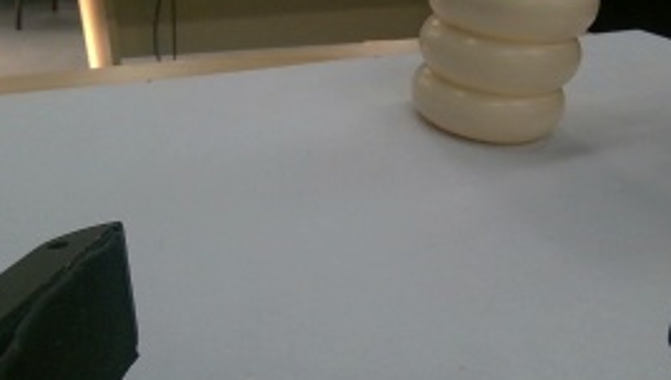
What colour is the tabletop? Light grey or white.
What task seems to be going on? Perhaps reaching for the ringed, stacked-looking object.
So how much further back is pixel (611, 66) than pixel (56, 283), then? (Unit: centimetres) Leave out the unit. 46.2
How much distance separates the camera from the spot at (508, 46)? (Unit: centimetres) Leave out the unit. 32.1
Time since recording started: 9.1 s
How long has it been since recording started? It has been 9.1 seconds since recording started.
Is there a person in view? No, nobody is visible.
